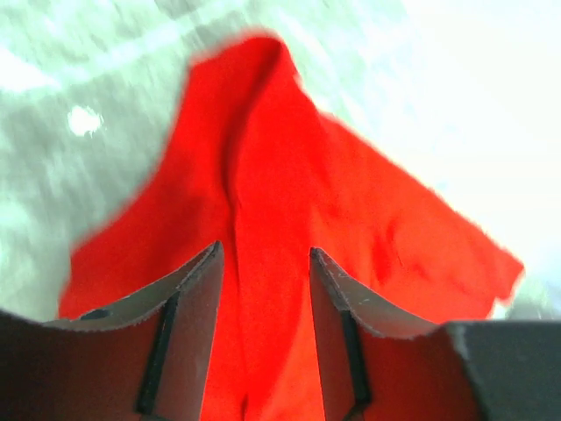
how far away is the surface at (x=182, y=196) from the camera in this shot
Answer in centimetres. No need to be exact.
22
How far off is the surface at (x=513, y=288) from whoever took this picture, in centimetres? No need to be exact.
56
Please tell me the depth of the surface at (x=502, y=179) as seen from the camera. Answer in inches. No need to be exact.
18
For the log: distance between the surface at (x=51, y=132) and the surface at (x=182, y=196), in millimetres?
79
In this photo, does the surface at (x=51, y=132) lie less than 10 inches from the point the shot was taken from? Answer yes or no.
Yes
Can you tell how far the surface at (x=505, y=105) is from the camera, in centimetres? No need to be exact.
36
